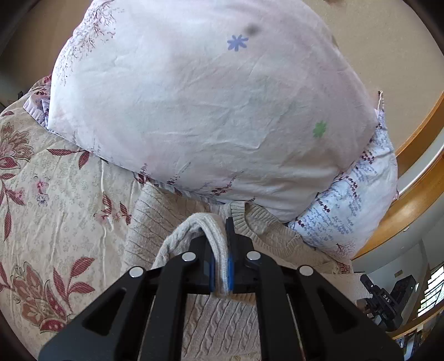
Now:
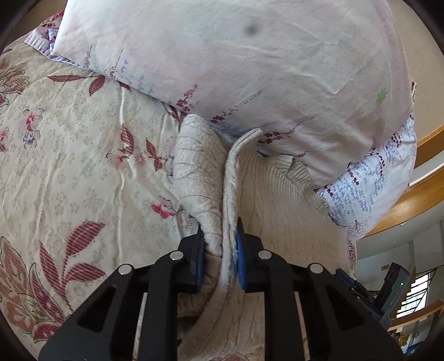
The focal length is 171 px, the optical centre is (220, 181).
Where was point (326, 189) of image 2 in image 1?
[297, 221]
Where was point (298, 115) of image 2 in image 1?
[229, 172]
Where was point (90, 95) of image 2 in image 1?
[80, 168]
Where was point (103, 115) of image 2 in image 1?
[90, 186]
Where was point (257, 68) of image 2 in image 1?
[181, 147]
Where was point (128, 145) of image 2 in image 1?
[107, 207]
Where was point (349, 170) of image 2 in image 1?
[318, 199]
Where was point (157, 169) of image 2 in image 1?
[128, 224]
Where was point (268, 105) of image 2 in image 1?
[200, 171]
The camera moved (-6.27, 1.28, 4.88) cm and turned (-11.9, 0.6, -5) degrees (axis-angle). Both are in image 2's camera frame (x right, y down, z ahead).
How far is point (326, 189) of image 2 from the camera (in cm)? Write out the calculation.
In image 1: (297, 221)
Lens distortion: too large to triangulate
Depth ≈ 31.3 cm
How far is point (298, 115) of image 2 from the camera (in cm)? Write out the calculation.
In image 1: (229, 172)
Lens distortion: too large to triangulate
Depth ≈ 14.1 cm
